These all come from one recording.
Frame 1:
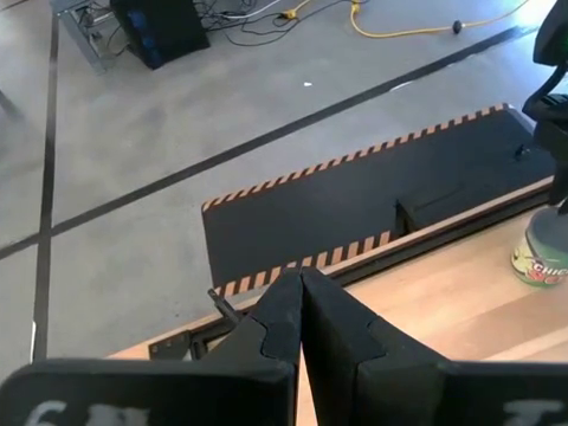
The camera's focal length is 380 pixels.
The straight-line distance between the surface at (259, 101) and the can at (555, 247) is 2.0 m.
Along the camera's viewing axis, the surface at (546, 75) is 1.9 m out.
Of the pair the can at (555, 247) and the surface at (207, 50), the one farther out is the surface at (207, 50).
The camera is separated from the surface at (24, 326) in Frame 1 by 1.6 m.
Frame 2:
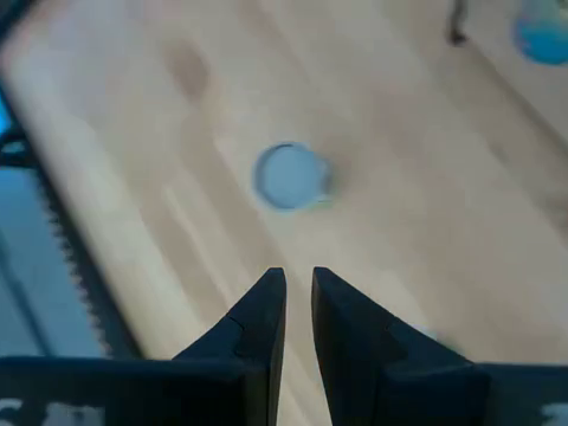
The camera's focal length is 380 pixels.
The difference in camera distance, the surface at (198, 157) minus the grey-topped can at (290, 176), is 0.1 m.
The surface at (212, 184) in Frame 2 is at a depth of 0.5 m.
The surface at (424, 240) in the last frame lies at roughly 0.4 m from the camera.
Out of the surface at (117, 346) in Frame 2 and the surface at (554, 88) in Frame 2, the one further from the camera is the surface at (117, 346) in Frame 2.
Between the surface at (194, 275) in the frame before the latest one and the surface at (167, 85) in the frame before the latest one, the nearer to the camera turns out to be the surface at (194, 275) in the frame before the latest one.
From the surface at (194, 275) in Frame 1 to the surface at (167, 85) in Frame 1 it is 1.5 m.
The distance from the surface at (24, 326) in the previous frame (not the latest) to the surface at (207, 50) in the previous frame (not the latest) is 2.0 m.
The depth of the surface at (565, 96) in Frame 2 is 0.3 m.
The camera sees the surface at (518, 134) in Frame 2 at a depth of 0.4 m.
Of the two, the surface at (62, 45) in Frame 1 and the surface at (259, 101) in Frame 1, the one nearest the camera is the surface at (259, 101) in Frame 1.
